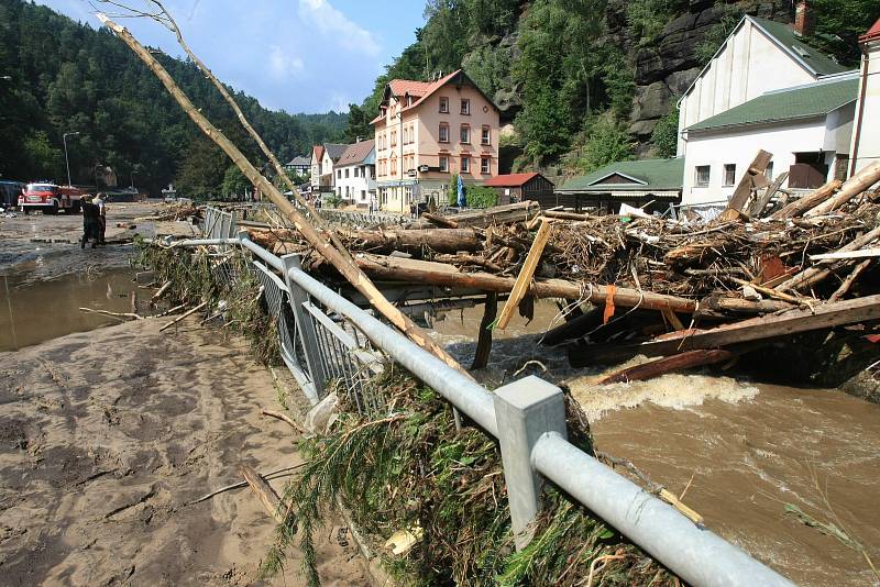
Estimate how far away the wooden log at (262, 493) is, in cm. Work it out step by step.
Edges: (242, 466), (280, 520)
Real span ≈ 43.7 cm
Apparent span = sqrt((280 - 242)^2 + (520 - 466)^2) = 66 px
Focal length ≈ 520 px
Distance from the camera = focal length * real span / apparent span = 520 * 43.7 / 66 = 344.3 cm
